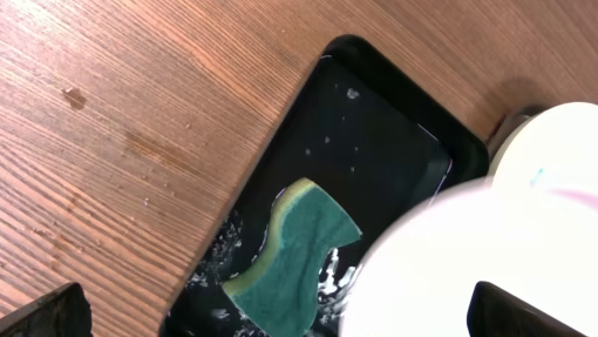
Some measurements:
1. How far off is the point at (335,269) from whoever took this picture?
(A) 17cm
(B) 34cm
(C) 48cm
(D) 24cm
B
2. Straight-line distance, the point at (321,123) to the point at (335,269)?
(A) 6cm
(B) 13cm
B
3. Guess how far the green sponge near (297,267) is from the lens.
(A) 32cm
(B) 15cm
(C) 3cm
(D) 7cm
A
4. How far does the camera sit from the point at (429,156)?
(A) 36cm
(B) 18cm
A
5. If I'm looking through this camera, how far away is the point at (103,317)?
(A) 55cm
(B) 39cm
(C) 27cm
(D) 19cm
C
